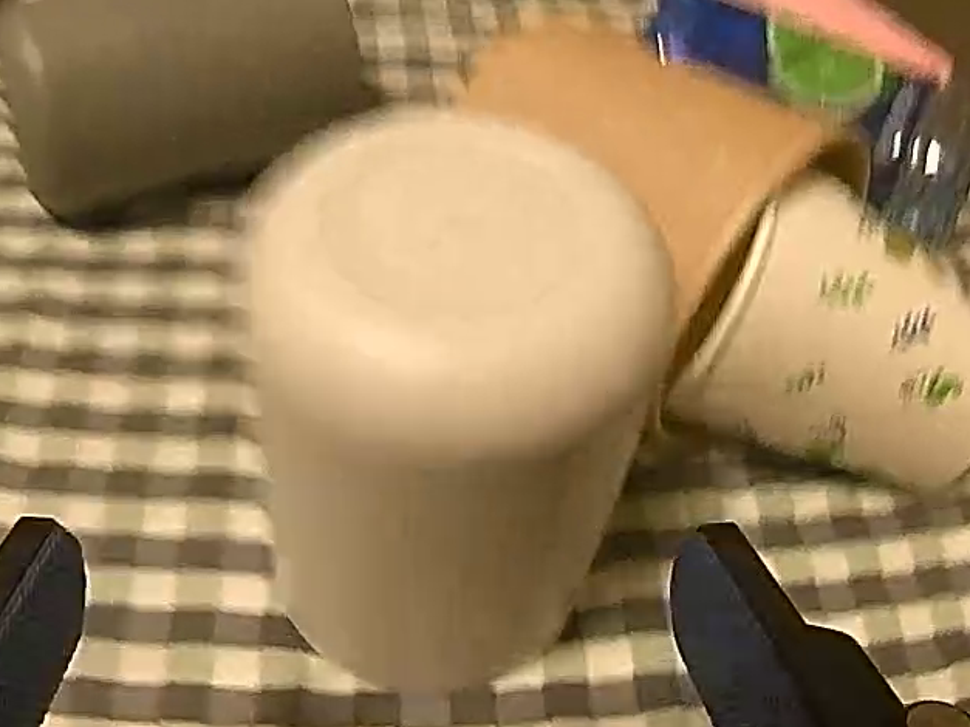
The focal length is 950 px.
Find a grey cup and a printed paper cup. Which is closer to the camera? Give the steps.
Grey cup: at (172, 95), depth ≈ 26.0 cm
Printed paper cup: at (860, 350), depth ≈ 18.7 cm
Compare the depths: 18.7 < 26.0
Closer: printed paper cup
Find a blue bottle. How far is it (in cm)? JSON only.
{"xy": [814, 79], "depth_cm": 24.8}
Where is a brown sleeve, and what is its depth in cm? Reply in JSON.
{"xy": [659, 133], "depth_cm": 20.1}
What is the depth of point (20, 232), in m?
0.283
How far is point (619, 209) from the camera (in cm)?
14.1
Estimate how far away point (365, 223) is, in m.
0.138
